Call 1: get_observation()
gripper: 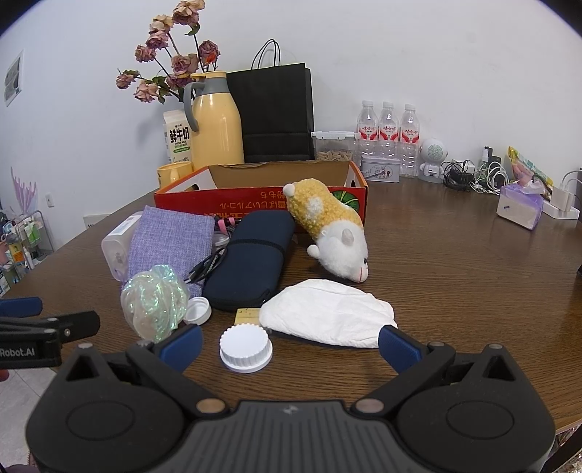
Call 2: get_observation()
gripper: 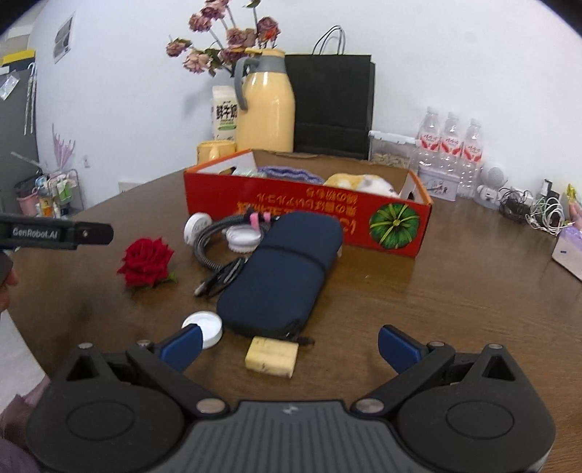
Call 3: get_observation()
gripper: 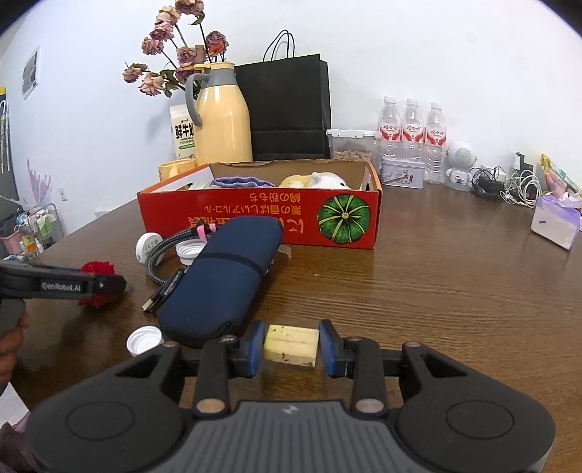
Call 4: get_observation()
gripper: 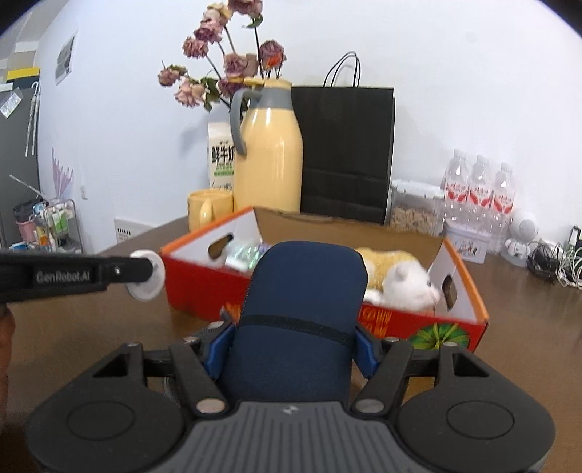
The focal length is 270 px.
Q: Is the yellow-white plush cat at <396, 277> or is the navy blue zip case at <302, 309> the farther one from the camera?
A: the yellow-white plush cat
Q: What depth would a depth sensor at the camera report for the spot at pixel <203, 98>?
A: 53 cm
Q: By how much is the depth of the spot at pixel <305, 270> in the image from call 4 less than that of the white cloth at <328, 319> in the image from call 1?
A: 9 cm
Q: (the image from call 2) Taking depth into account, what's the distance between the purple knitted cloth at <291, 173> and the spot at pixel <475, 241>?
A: 32 cm
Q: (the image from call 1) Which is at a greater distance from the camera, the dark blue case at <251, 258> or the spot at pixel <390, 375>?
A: the dark blue case at <251, 258>
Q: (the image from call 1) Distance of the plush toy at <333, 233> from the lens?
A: 27 cm
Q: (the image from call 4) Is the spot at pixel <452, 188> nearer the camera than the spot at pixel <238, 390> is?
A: no
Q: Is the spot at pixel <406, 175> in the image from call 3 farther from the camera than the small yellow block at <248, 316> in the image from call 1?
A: yes
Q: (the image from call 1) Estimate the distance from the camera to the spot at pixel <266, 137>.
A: 70 cm
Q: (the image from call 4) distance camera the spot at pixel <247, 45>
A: 61 cm
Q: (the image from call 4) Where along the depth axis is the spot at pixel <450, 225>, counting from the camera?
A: 48 cm
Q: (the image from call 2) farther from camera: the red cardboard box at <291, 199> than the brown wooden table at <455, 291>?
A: yes
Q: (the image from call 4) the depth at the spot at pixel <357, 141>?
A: 52 cm
